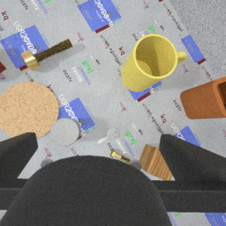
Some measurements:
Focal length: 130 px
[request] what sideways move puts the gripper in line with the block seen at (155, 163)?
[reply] From here, 0.083 metres right.
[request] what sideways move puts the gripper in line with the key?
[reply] From here, 0.014 metres right.
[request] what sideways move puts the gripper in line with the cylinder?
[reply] From here, 0.053 metres left.
